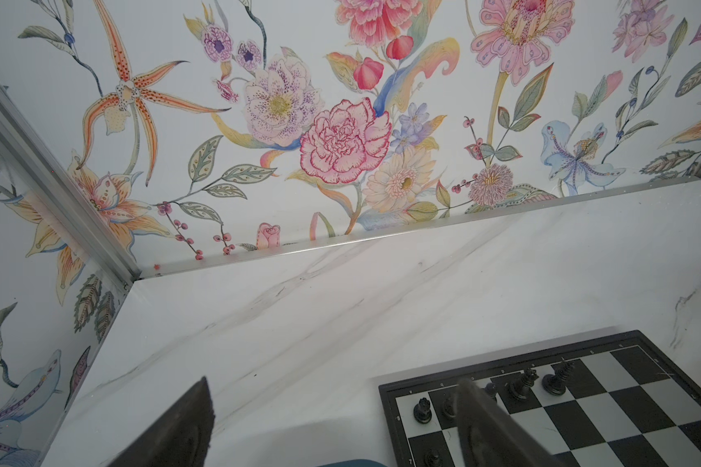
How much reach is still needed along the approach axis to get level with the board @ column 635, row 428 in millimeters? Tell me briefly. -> Approx. 94 mm.
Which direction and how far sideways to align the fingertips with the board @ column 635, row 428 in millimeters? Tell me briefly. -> It's 287 mm right.
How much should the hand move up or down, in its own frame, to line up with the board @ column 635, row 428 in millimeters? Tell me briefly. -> I'd say 179 mm down.
